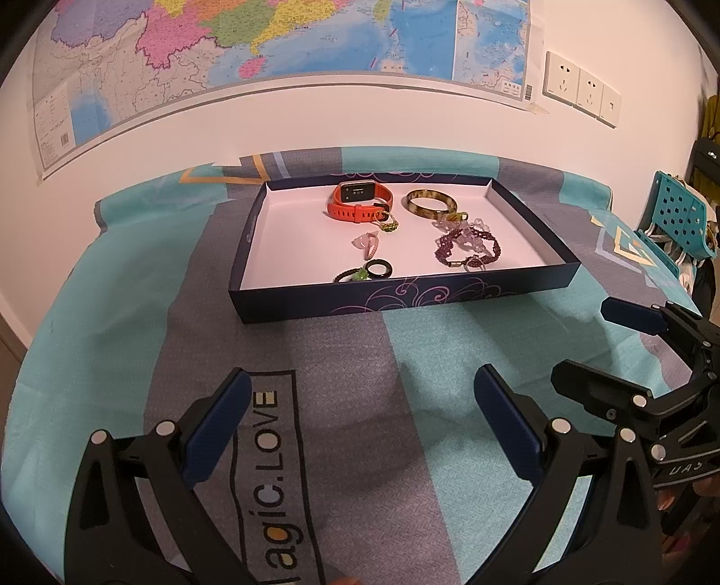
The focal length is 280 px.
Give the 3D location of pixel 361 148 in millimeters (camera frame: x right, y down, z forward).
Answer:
(0, -200, 353)

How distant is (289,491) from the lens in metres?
0.108

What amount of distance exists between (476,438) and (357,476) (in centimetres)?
6.8

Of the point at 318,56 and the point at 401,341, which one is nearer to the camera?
the point at 401,341

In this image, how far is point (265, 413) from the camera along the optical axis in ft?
0.457

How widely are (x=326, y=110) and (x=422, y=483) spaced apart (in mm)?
407

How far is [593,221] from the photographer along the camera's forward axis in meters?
0.341

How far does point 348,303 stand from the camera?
0.612ft

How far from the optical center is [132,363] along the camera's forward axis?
0.490 feet

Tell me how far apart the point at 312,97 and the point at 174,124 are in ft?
0.681

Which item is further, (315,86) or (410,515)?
(315,86)

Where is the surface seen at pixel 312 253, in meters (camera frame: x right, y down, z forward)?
(-0.043, -0.033, 0.241)

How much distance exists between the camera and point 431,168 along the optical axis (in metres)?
0.373

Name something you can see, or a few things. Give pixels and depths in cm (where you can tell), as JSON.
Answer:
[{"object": "map", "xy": [224, 54]}, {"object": "purple beaded bracelet", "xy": [468, 250]}, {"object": "orange smartwatch", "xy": [360, 202]}, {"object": "pink pendant", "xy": [369, 241], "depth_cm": 24.3}, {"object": "black ring", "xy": [379, 269]}, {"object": "brown-yellow bangle", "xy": [430, 203]}]

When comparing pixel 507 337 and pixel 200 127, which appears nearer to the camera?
pixel 507 337

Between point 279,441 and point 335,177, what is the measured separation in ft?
0.911

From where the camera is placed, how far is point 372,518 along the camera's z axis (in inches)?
3.94

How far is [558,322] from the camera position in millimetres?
190
